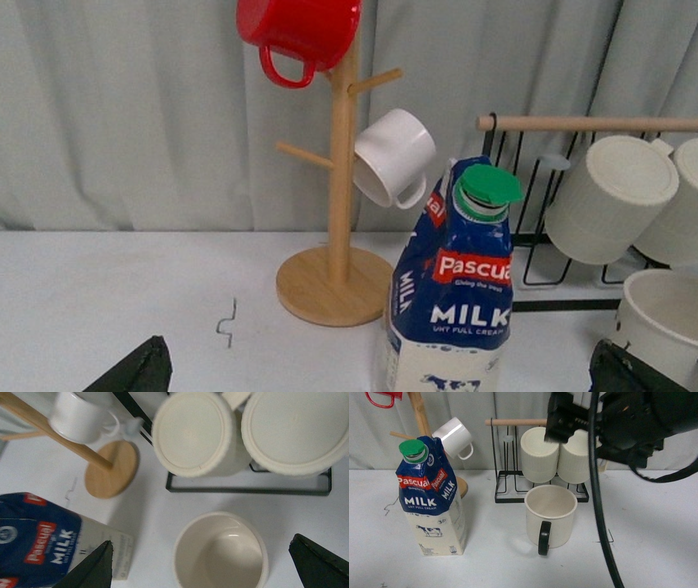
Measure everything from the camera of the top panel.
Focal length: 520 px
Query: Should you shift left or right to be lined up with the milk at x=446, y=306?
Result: Hmm, right.
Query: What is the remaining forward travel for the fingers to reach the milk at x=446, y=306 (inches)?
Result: 6.2 in forward.
